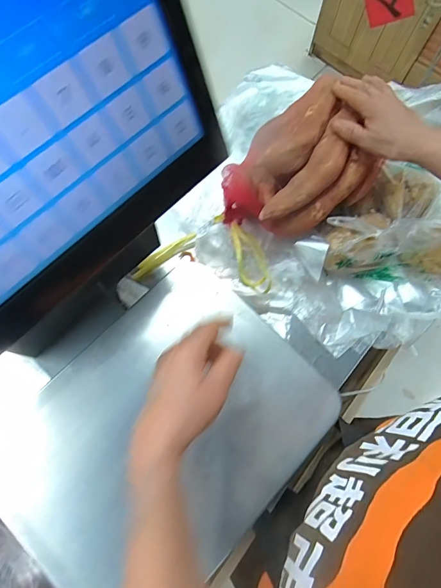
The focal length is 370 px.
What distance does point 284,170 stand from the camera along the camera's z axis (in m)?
0.498

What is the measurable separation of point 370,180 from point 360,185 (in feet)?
0.092

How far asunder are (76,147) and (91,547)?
0.444 m

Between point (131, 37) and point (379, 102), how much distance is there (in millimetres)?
419

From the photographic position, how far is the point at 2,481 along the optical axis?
1.429 ft

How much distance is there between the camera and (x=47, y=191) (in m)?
0.180

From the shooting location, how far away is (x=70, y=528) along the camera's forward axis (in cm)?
42.6

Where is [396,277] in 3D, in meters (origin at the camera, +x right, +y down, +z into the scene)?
(0.273, -0.025, 0.566)

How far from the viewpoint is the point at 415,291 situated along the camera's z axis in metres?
0.563

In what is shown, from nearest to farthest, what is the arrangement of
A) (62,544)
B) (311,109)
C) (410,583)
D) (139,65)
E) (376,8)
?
(139,65)
(410,583)
(62,544)
(311,109)
(376,8)

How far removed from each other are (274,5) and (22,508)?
2448 mm

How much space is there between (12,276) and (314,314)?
460 millimetres

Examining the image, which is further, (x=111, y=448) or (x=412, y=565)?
(x=111, y=448)

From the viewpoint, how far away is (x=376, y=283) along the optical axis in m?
0.572

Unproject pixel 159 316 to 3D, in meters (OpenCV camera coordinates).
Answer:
(-0.082, 0.030, 0.492)

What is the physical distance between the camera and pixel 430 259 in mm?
549

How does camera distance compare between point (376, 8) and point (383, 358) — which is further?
point (376, 8)

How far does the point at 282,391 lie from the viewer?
1.562ft

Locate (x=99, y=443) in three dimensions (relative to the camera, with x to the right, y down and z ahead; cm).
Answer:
(-15.6, 19.2, 46.8)

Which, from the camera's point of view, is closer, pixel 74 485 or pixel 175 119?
pixel 175 119

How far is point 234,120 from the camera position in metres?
0.641

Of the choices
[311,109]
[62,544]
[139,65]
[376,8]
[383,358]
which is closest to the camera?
[139,65]

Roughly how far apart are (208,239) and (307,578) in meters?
0.442
